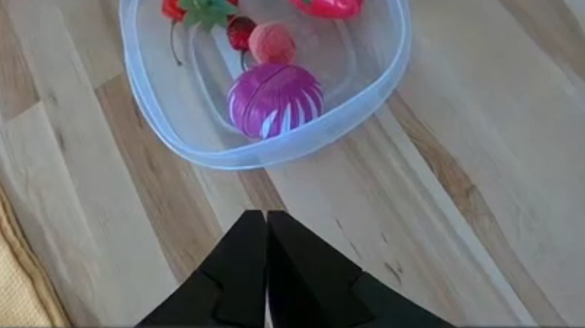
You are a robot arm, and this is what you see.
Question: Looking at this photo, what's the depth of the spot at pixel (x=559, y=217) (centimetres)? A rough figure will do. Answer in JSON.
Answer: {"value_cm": 26}

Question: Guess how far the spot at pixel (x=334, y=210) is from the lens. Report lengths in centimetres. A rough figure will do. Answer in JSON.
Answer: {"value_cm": 28}

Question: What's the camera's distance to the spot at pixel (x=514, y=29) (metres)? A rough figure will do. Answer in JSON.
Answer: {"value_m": 0.28}

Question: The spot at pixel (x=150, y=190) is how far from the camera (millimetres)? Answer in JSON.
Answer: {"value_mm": 295}

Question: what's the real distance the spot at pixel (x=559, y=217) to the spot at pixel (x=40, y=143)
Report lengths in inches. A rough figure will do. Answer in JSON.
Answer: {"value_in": 13}

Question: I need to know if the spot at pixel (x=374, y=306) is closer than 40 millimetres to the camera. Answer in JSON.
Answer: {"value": false}

